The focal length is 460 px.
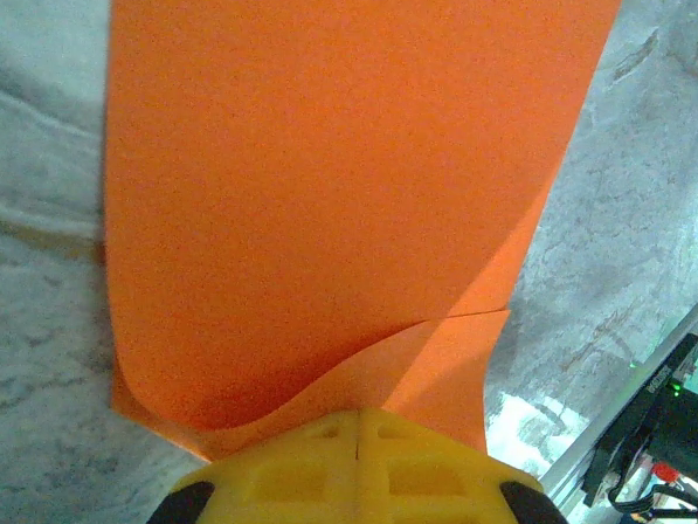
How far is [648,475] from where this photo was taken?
397 millimetres

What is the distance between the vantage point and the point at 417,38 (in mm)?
65

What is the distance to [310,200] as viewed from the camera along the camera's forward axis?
0.063 metres

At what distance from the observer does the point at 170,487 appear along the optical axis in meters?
0.067

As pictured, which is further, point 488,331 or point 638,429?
point 638,429

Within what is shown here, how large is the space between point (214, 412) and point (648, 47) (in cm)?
14.2

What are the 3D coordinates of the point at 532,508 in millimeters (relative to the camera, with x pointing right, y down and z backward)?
(23, 31, -57)

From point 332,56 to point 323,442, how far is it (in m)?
0.058

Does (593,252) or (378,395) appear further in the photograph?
(593,252)

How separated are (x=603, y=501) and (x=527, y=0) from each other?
39.9cm

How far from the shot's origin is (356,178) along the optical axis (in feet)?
0.221

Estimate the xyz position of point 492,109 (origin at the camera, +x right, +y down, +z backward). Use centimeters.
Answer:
(2.6, -2.8, -8.4)

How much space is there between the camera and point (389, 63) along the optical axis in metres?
0.064

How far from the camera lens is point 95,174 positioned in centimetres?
4.5

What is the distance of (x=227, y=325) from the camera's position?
0.062 metres

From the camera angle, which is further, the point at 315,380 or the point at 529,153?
the point at 529,153

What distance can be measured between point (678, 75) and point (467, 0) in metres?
0.121

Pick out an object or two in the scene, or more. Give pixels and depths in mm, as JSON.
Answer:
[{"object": "paper", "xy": [331, 181], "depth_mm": 65}]
